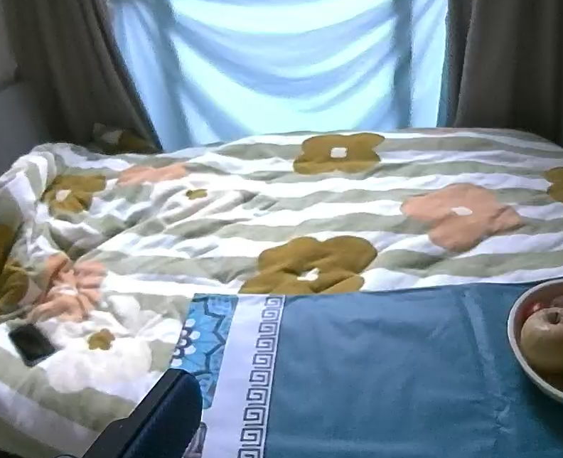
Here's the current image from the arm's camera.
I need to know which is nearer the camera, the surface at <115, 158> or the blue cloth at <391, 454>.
blue cloth at <391, 454>

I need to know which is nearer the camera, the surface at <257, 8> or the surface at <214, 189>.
surface at <214, 189>

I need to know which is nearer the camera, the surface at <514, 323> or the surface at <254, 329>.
surface at <514, 323>

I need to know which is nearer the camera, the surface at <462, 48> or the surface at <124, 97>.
surface at <462, 48>

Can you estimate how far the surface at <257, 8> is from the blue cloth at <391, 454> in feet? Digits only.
5.2

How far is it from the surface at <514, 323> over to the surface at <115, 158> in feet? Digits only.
4.6

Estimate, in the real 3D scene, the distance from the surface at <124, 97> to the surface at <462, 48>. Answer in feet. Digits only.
4.3

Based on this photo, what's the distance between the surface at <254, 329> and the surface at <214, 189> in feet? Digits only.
2.5

